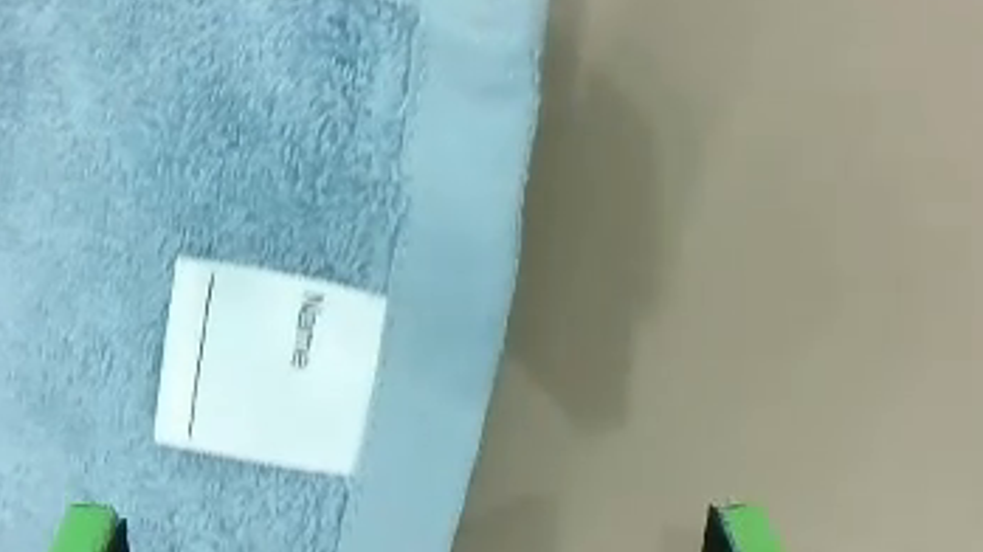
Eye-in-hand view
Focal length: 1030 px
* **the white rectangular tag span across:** 3 centimeters
